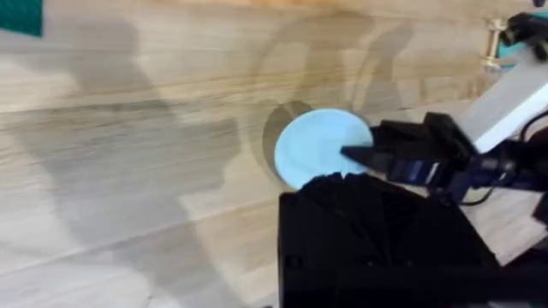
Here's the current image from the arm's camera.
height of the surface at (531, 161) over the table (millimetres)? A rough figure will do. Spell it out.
one hundred ninety-three millimetres
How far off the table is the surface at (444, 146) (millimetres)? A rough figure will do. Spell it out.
one hundred forty-two millimetres
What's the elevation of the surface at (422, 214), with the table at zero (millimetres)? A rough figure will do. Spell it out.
two hundred sixty-two millimetres
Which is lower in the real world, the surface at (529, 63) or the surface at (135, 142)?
the surface at (135, 142)
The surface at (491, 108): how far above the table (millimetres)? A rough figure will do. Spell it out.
one hundred seventy-three millimetres
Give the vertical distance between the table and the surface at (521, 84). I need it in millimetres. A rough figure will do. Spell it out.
one hundred ninety-four millimetres
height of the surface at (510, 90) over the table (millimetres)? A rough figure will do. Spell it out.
one hundred eighty-six millimetres
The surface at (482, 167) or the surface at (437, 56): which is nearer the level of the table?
the surface at (437, 56)
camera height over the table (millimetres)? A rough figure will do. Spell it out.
three hundred thirty-one millimetres
